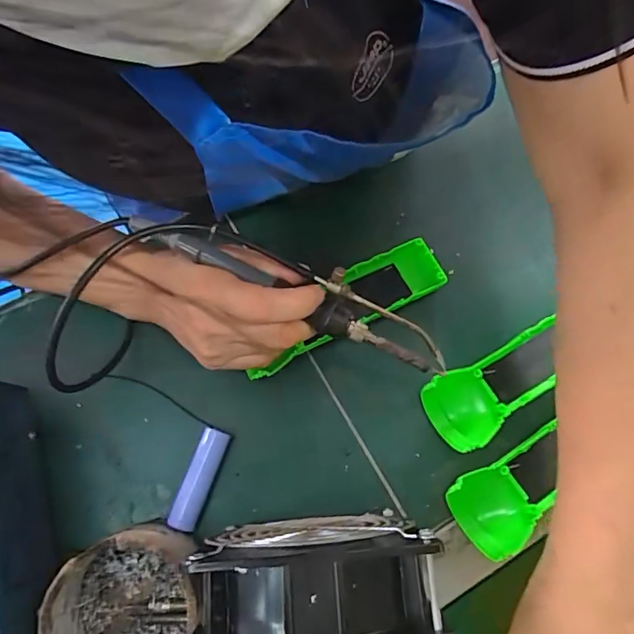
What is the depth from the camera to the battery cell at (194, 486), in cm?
31.9
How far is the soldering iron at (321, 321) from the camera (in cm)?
28.7
